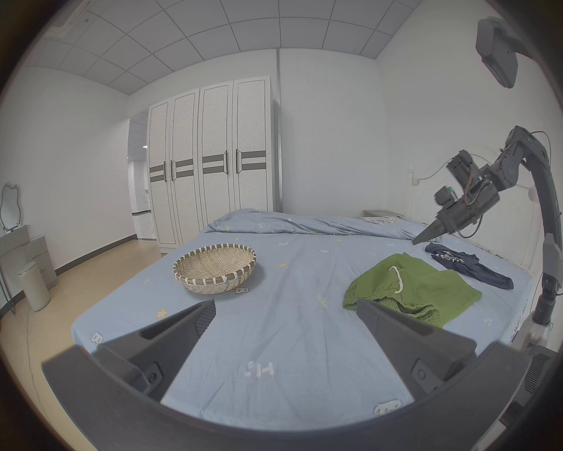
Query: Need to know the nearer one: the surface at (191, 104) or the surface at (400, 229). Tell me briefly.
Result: It's the surface at (400, 229).
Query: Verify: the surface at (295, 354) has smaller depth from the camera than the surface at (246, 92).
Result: yes
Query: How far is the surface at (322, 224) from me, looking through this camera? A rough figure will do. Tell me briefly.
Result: Estimated at 3 ft.
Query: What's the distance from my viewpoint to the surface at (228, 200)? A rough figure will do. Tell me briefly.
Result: Approximately 5 ft.
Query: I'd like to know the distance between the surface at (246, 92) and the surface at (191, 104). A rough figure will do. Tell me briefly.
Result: About 2 ft.
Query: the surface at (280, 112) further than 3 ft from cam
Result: yes
